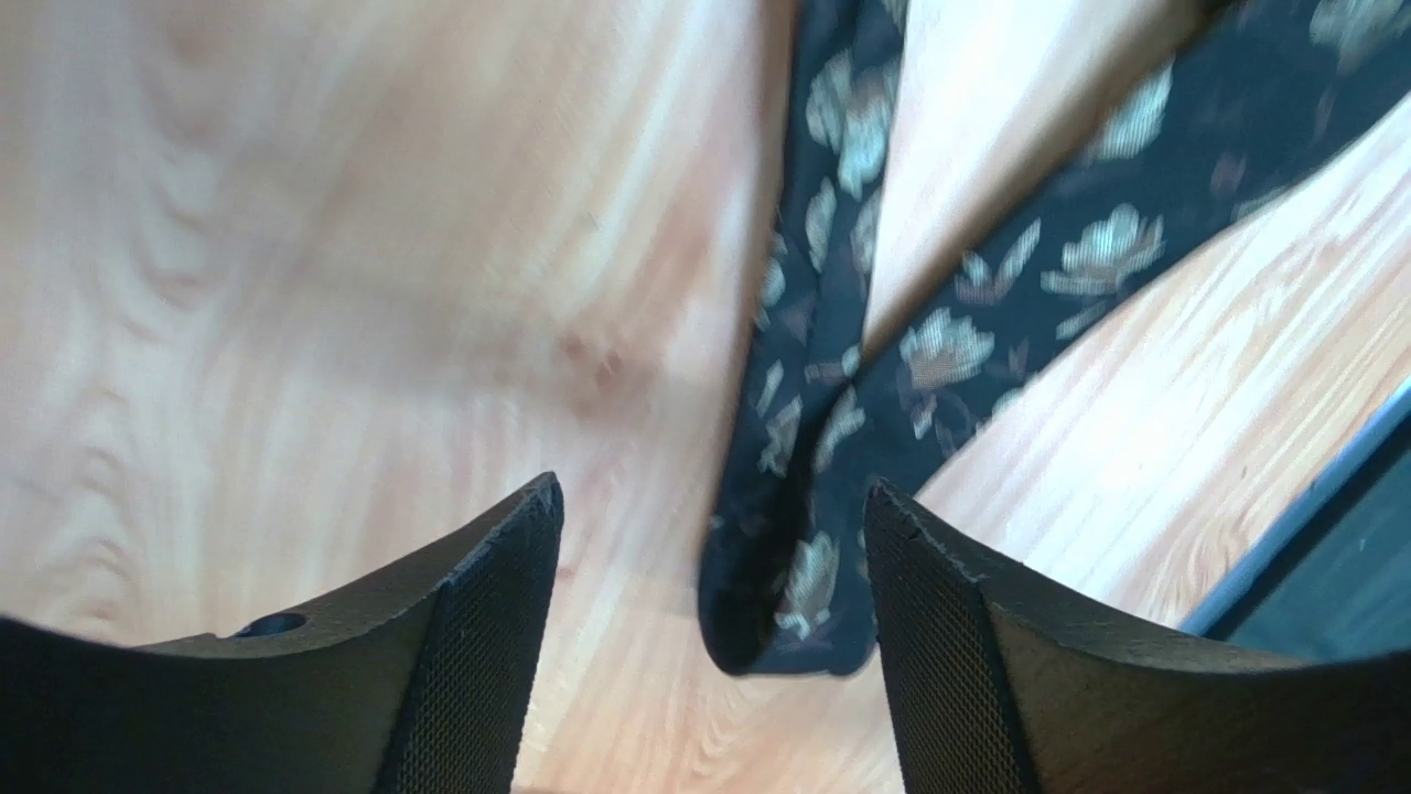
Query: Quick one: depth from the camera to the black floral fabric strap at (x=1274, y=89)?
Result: ~188 millimeters
